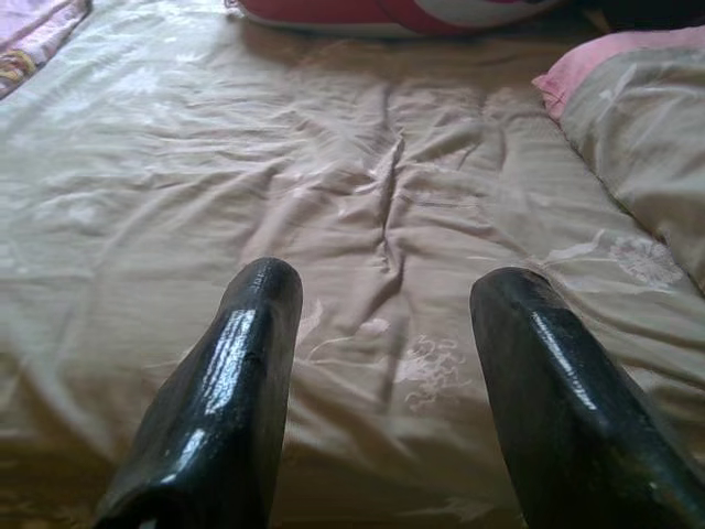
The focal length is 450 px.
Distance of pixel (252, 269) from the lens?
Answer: 98 millimeters
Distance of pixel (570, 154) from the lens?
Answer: 547 millimeters
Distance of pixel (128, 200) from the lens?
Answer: 485 millimeters
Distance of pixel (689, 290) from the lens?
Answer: 379 millimeters
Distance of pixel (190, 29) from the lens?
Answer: 823 millimeters
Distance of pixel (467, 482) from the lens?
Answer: 343 millimeters
